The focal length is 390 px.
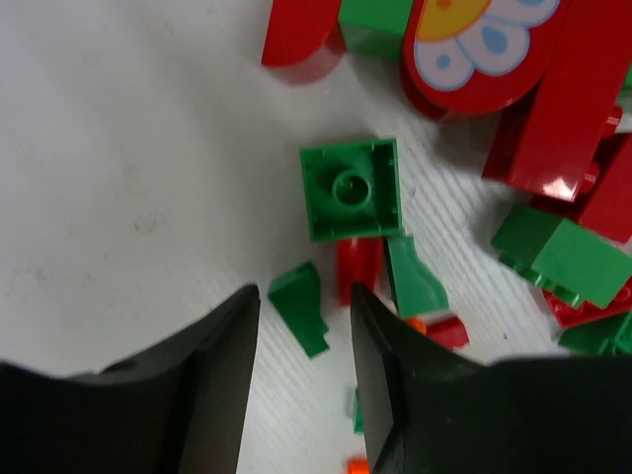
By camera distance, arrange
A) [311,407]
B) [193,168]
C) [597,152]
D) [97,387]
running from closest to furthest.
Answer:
[97,387], [597,152], [193,168], [311,407]

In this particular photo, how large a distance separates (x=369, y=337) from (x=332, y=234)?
4.7 centimetres

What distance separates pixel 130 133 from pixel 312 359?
0.385 feet

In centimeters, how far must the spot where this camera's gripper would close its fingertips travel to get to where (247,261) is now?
2.7

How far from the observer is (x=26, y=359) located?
0.563 ft

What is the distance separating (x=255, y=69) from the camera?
0.141m

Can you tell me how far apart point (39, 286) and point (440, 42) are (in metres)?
0.178

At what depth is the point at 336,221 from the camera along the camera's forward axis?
135 mm

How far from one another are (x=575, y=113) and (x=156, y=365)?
0.384ft

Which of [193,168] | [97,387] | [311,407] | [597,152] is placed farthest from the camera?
[311,407]

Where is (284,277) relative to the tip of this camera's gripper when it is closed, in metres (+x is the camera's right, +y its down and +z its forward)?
(-0.008, -0.004, 0.007)

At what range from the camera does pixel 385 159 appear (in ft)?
0.422

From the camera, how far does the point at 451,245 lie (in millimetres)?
156

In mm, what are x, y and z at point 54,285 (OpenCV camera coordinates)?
(-111, 19, 163)

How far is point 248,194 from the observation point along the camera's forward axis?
152mm

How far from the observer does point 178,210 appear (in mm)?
154

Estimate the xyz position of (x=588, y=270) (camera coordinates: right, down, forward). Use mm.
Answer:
(88, 10, 126)

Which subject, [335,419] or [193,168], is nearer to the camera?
[193,168]

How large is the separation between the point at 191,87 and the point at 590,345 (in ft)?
0.602

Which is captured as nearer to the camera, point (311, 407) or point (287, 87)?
point (287, 87)

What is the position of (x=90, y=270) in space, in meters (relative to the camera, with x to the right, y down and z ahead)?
(-0.095, 0.013, 0.161)

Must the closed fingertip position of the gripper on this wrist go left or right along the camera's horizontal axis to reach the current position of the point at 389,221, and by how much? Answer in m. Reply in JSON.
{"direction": "right", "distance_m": 0.030}

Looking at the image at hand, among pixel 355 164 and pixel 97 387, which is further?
pixel 355 164

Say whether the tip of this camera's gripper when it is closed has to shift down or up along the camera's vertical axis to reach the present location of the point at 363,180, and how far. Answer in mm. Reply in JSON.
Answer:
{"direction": "up", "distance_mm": 39}

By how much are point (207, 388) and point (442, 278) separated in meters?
0.111

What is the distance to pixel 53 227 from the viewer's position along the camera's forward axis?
15.7cm

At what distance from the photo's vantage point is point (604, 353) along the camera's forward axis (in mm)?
149
